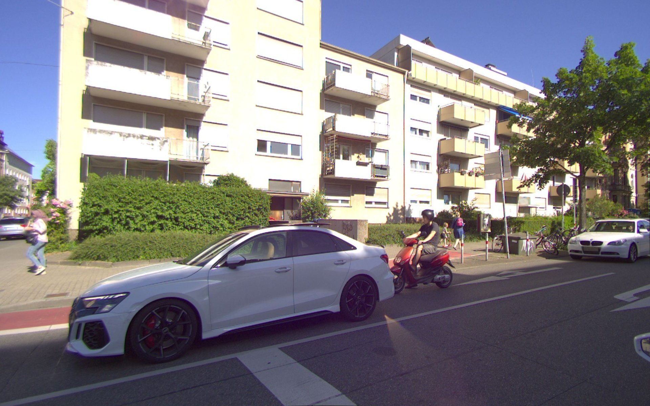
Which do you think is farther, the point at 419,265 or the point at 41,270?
the point at 41,270

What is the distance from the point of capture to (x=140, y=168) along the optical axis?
641 inches

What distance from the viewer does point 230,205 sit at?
1411cm

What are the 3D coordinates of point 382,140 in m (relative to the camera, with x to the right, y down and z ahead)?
(4.15, -4.70, 25.12)

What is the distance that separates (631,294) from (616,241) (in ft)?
22.2

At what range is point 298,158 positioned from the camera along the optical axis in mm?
20775

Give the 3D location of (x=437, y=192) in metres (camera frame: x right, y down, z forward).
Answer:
(9.35, -1.09, 28.28)

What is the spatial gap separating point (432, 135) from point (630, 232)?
705 inches

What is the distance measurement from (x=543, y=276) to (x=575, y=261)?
3736mm

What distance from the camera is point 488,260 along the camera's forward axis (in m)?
11.3

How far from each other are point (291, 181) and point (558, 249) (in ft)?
46.3

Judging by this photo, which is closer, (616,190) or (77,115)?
(77,115)

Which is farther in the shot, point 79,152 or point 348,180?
point 348,180

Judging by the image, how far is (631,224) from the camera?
493 inches

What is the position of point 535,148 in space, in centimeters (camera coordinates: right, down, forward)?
(1080, -284, 1735)

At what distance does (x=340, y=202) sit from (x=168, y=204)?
41.2 feet

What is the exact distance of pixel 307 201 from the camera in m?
19.5

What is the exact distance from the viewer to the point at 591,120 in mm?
15605

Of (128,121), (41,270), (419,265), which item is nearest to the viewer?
(419,265)

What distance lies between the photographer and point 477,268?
31.9 ft

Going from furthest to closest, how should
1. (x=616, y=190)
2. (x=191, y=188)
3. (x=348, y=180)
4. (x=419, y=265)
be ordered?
(x=616, y=190), (x=348, y=180), (x=191, y=188), (x=419, y=265)

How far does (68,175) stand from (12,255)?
4185 millimetres

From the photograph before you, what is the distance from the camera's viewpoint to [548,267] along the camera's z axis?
31.2 feet
